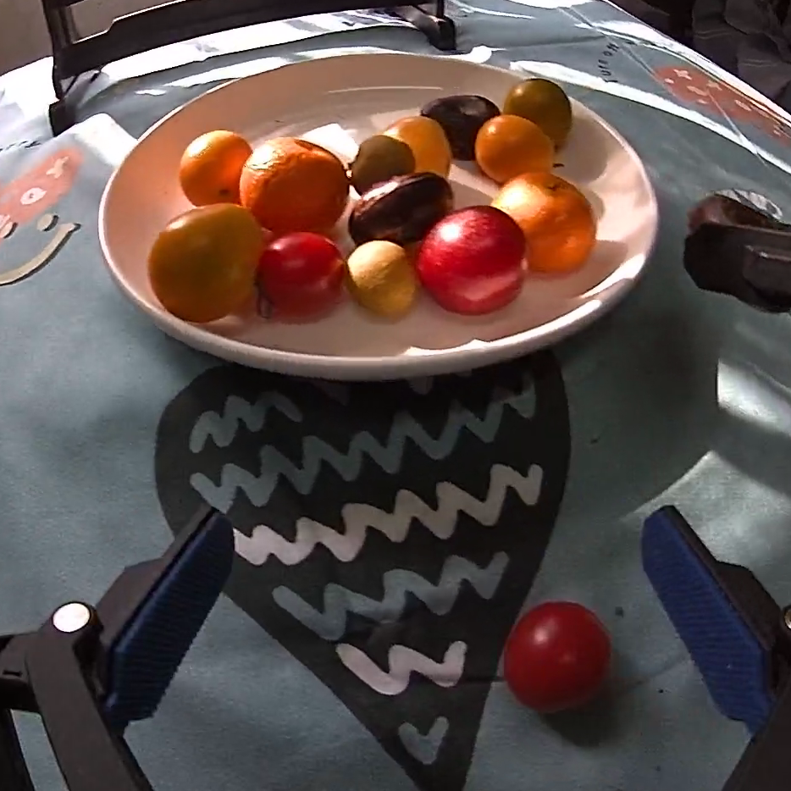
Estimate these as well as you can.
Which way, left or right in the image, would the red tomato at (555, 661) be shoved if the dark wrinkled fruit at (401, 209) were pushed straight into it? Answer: right
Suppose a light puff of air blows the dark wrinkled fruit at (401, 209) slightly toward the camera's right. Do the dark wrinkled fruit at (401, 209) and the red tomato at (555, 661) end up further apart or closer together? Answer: closer together
